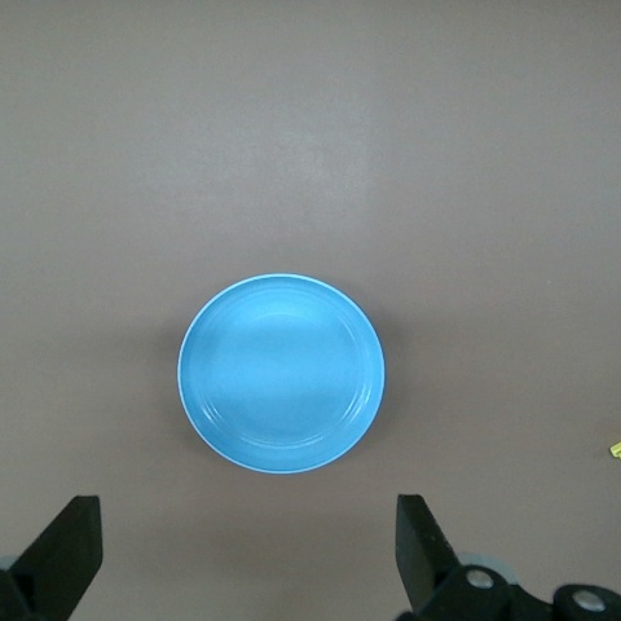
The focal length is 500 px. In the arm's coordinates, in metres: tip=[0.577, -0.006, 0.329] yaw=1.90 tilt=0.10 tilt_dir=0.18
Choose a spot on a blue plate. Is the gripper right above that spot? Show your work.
Blue plate: at (282, 361)
Where the gripper would land: (276, 316)
Error right in the picture ≈ 0.004 m
Error up in the picture ≈ -0.046 m
Picture right, in the arm's axes = (cos(yaw), sin(yaw)) = (cos(1.90), sin(1.90)) = (-0.323, 0.946)
Picture up, in the arm's axes = (-sin(yaw), cos(yaw)) = (-0.946, -0.323)
Move = error right * picture right + error up * picture up = 0.004 * (-0.323, 0.946) + (-0.046) * (-0.946, -0.323) = (0.042, 0.019) m
Goal = tip + move = (0.577, -0.006) + (0.042, 0.019) = (0.619, 0.013) m
Distance to move = sqrt(0.042^2 + 0.019^2) = 0.046 m
Lined up (within 0.02 m)? 0.046 >= 0.02, so no
